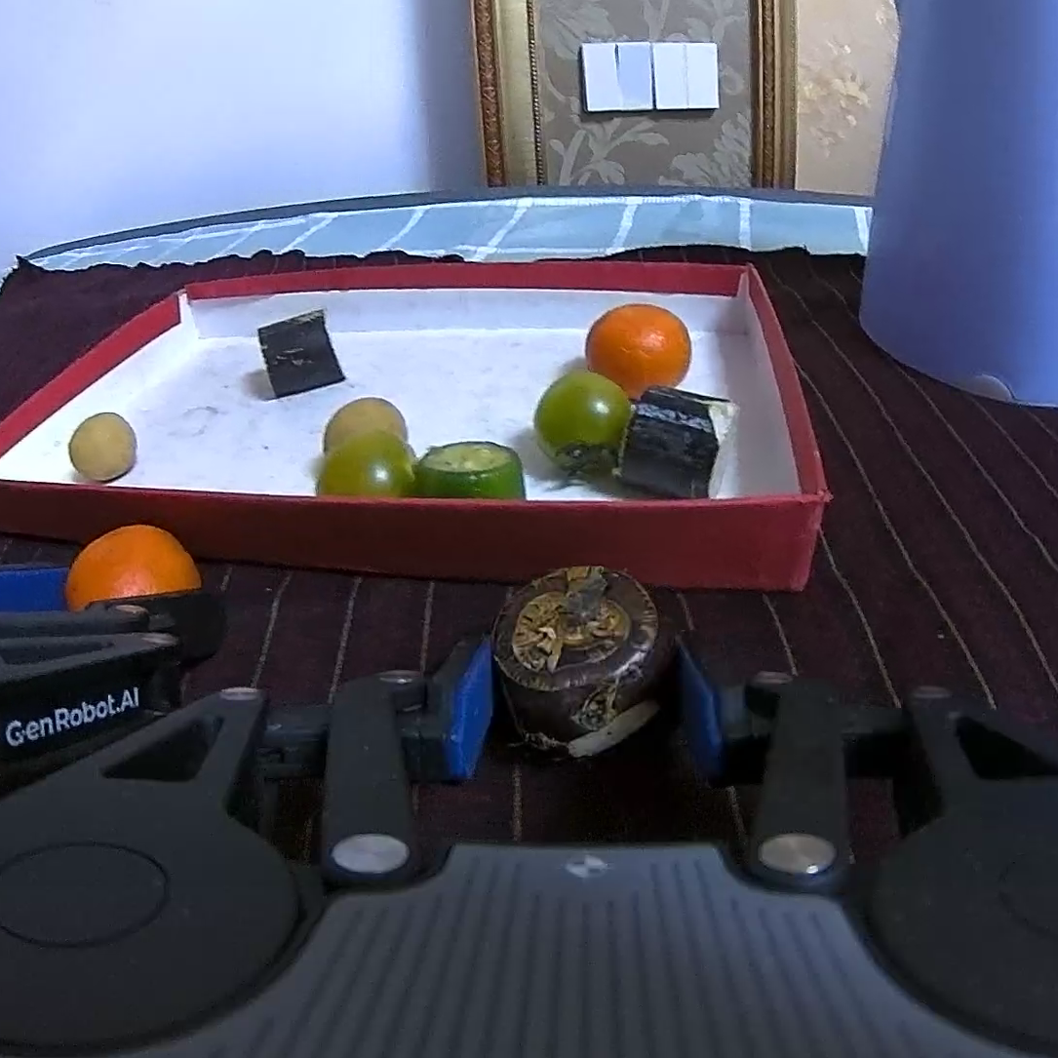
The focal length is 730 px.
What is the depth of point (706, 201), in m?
0.545
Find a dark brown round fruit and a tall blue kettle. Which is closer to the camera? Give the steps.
Dark brown round fruit: pixel (584, 660), depth: about 12.9 cm
Tall blue kettle: pixel (1018, 173), depth: about 24.5 cm
Depths: 12.9 < 24.5
Closer: dark brown round fruit
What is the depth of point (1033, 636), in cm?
17.2
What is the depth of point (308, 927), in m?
0.047
